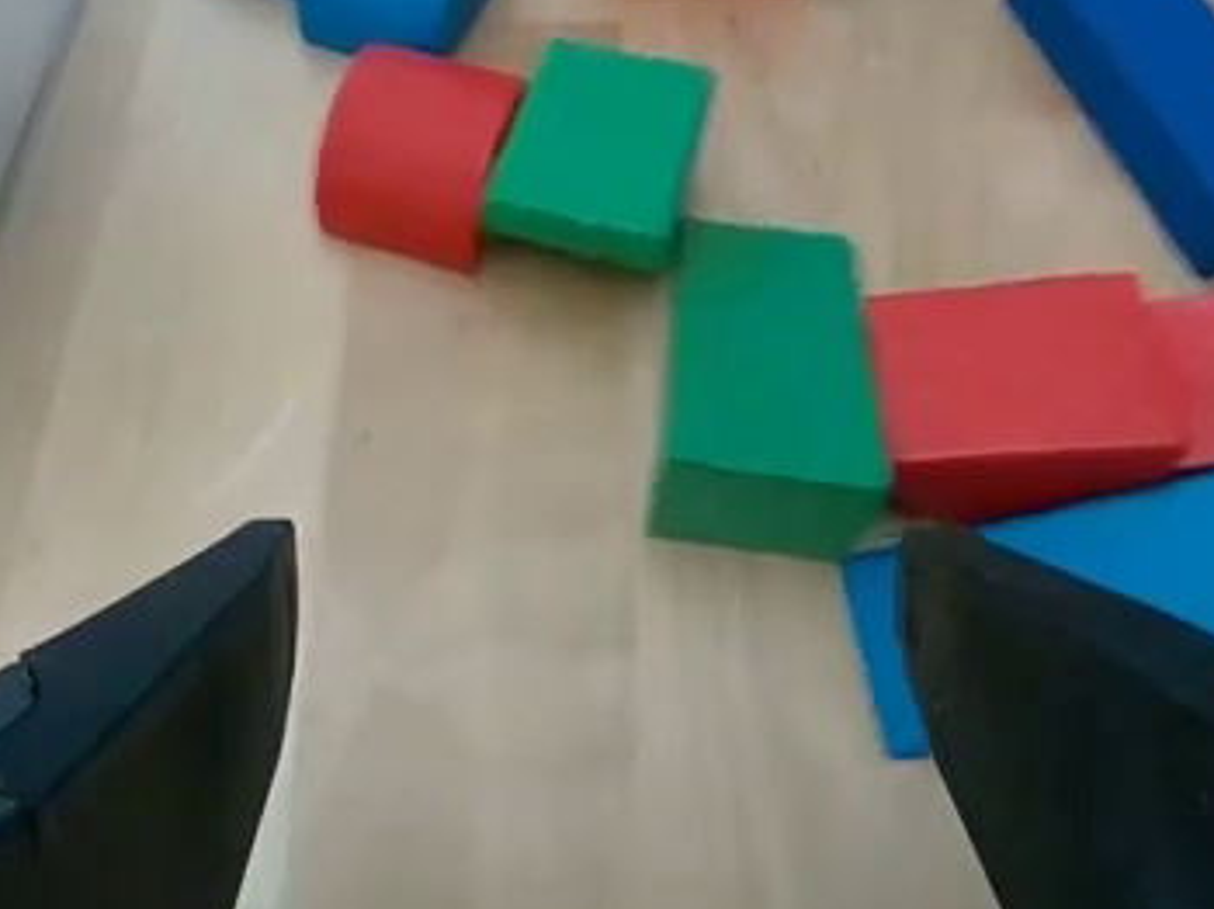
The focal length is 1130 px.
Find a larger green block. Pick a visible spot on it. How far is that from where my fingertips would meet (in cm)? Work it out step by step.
Where the fingertips would meet: at (598, 594), depth ≈ 11.0 cm
Larger green block: at (771, 386), depth ≈ 16.0 cm
Ahead = object depth − fingertip depth = 16.0 − 11.0 = 5.0 cm
Right of the fingertips ≈ 2.9 cm
Down from the fingertips ≈ -2.1 cm
Total distance = √(ahead² + right² + down²) = √(5.0² + 2.9² + (-2.1)²) = 6.1 cm
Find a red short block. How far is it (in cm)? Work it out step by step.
Pixel: (411, 150)
Opposite edges: (384, 253), (436, 62)
Apparent size = √((436 − 384)² + (253 − 62)²) = 198 px
True size ≈ 3.3 cm
Depth = focal length × true size / apparent size = 1130 × 3.3 / 198 = 18.8 cm
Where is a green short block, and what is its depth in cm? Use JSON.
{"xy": [591, 150], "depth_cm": 18.1}
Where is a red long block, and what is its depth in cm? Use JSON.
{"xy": [1163, 386], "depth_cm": 15.1}
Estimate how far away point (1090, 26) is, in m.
0.202
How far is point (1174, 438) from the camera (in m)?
0.148
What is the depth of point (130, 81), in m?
0.217
